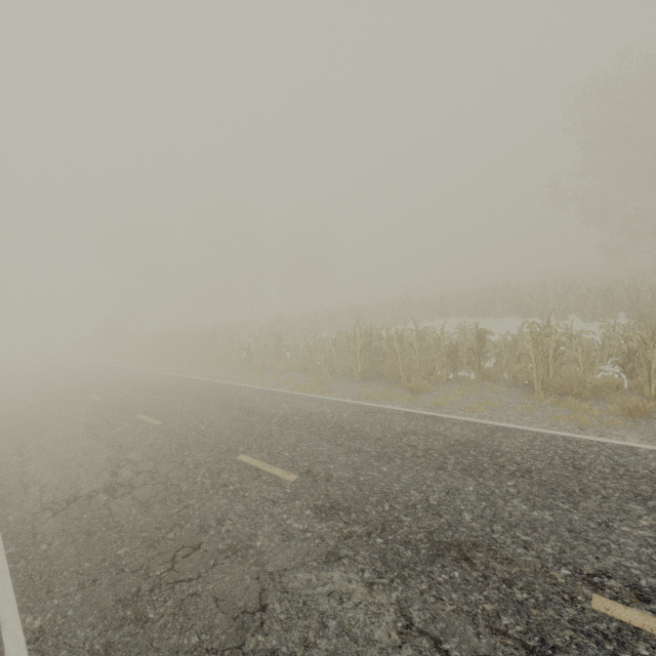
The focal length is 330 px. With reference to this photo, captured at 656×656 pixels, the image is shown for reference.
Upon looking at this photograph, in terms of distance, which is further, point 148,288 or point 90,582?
point 148,288

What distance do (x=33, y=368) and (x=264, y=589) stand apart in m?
34.9

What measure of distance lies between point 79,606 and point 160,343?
2136 centimetres

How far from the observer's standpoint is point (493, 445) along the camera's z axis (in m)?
6.02

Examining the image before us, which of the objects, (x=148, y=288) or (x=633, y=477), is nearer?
(x=633, y=477)

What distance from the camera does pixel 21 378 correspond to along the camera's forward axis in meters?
23.4

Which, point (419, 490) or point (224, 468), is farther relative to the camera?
point (224, 468)

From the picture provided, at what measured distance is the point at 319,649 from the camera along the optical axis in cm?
306

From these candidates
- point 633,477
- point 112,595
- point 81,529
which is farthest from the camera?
point 81,529

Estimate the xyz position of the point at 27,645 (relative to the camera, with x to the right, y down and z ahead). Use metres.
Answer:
(-3.34, 3.52, 3.64)

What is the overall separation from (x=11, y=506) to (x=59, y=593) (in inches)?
145

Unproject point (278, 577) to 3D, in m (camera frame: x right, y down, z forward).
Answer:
(-0.59, 2.95, 3.88)

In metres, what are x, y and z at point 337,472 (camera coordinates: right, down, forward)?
(0.17, 2.56, 5.82)

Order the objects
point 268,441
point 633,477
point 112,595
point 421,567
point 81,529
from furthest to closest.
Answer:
point 268,441, point 81,529, point 633,477, point 112,595, point 421,567

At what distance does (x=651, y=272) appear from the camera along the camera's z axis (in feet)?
90.5

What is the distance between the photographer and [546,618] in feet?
9.83

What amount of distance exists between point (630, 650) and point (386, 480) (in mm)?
3102

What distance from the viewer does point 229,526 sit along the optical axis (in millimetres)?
4883
